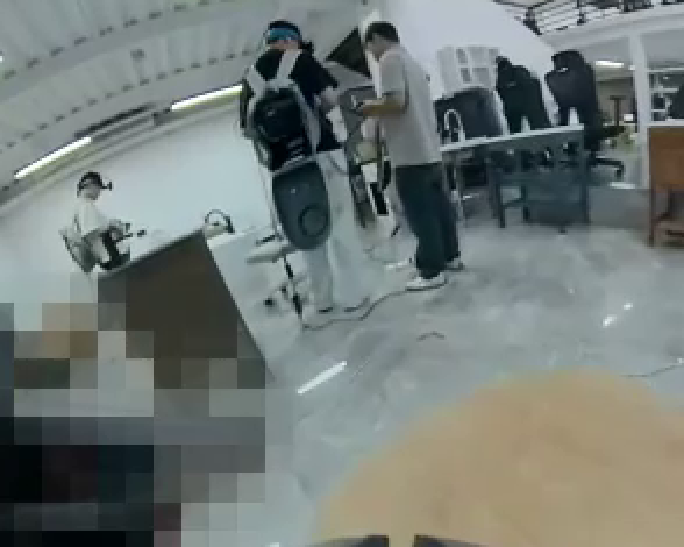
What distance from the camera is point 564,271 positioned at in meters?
1.72

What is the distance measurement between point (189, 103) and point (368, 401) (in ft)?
17.17

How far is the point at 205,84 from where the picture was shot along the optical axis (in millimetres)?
4893

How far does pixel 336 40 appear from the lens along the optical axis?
15.350 ft

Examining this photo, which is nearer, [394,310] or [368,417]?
[368,417]

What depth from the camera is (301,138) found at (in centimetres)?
174.8

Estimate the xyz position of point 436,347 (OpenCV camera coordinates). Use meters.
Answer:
(0.389, 0.302, 1.399)

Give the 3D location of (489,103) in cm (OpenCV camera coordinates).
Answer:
(145.5, -183.6, 345.9)

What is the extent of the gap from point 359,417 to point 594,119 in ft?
9.85

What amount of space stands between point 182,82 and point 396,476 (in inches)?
220.44

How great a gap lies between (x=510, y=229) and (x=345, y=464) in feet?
8.04

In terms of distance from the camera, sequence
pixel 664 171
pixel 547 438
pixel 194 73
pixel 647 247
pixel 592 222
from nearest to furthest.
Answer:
pixel 547 438, pixel 664 171, pixel 647 247, pixel 592 222, pixel 194 73

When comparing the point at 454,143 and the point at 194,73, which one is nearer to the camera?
the point at 454,143

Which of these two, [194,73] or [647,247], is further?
[194,73]

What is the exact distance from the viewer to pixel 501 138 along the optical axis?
259.2 centimetres

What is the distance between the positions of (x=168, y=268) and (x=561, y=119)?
3.25 meters

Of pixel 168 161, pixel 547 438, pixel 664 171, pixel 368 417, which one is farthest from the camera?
pixel 168 161

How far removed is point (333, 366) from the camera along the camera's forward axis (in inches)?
60.14

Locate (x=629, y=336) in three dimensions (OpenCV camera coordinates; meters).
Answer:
(1.063, 0.181, 1.038)

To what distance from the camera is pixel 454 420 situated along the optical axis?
404 millimetres

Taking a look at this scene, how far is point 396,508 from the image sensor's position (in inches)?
12.14

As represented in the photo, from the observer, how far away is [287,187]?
1771 mm

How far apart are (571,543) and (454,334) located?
128.7 centimetres
